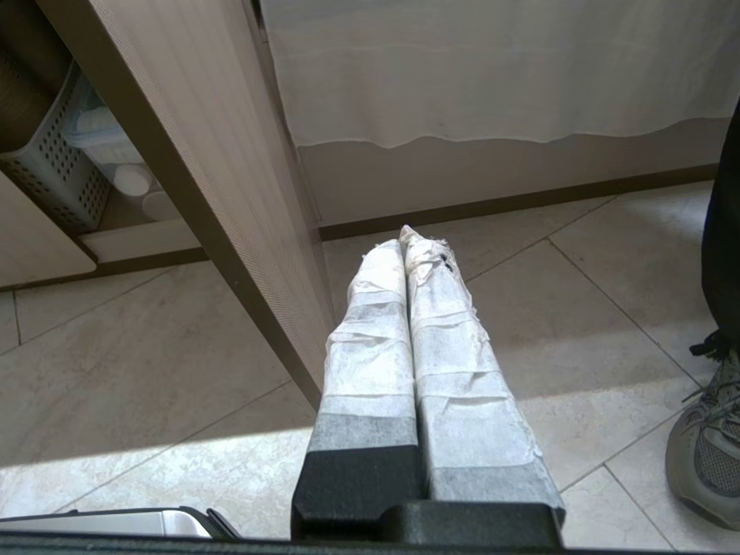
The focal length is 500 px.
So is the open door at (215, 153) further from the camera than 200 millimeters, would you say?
yep
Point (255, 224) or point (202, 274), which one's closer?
point (255, 224)
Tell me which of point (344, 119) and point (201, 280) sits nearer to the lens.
point (344, 119)
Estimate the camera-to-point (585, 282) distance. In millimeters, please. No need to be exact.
817 millimeters
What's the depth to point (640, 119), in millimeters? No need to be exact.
727 millimeters
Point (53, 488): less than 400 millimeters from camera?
nope
